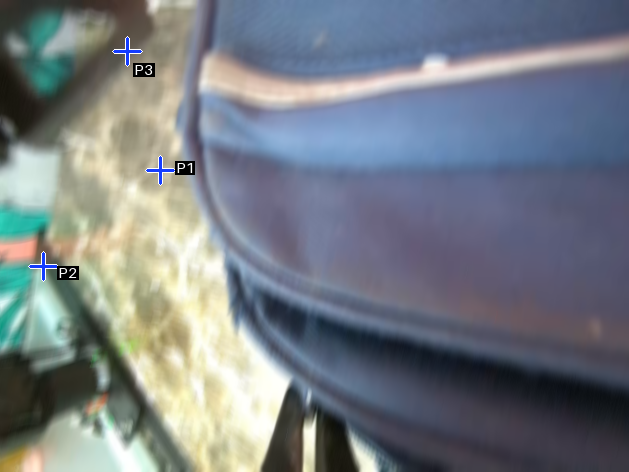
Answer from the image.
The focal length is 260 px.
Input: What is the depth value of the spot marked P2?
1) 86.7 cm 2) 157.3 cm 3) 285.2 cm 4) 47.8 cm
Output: 4
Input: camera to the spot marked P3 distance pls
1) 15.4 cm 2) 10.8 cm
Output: 2
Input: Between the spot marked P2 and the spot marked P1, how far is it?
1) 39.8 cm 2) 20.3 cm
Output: 1
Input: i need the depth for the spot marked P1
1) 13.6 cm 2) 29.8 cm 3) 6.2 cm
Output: 2
